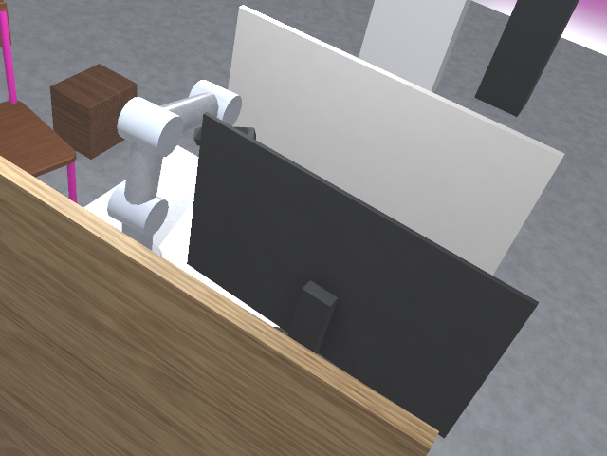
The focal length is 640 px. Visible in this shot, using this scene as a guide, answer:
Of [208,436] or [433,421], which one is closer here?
[208,436]

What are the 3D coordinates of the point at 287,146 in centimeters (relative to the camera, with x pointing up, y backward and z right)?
(23.2, -181.9, -4.5)

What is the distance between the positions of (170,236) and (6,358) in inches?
22.88

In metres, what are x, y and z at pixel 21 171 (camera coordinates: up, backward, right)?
(0.059, -0.659, -0.296)

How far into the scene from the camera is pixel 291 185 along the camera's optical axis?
3.203ft

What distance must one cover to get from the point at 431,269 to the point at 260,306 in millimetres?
383

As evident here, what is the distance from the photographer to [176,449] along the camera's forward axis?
77.4 cm

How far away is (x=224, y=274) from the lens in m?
1.186

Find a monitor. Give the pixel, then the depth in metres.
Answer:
[348,278], 1.009 metres

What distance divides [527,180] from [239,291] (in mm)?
749

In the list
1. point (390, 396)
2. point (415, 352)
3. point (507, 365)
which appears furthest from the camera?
point (507, 365)

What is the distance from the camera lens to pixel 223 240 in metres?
1.138

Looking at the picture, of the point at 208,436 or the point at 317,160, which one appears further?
the point at 317,160

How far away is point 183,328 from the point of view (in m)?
0.621

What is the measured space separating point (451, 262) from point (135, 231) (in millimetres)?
659

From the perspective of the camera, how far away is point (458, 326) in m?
0.931

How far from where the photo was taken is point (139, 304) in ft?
2.102

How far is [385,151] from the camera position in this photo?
1.658 m
